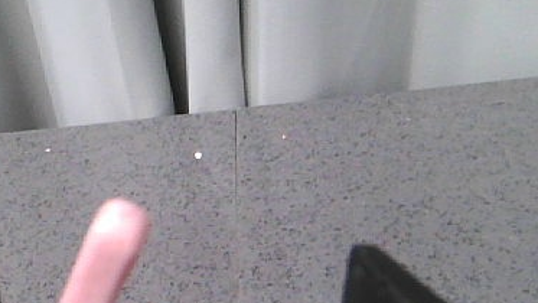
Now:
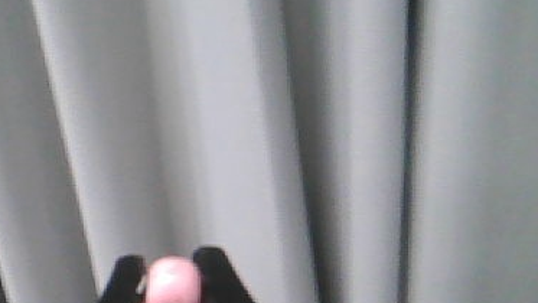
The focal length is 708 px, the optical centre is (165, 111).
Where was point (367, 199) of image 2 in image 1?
out of view
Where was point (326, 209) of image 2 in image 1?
out of view
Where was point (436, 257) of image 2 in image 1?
out of view
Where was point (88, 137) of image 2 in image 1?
out of view
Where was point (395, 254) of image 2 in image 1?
out of view
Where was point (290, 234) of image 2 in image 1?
out of view
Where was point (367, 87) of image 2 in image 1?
out of view
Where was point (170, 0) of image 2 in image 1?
out of view
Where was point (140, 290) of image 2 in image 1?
on the gripper
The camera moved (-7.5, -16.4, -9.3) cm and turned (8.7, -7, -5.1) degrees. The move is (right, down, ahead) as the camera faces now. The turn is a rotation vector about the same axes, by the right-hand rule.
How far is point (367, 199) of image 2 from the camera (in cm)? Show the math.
In image 1: out of view, so can't triangulate
Depth ~ 50.0 cm
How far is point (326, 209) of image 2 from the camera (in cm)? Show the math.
In image 1: out of view, so can't triangulate
Depth ~ 55.1 cm
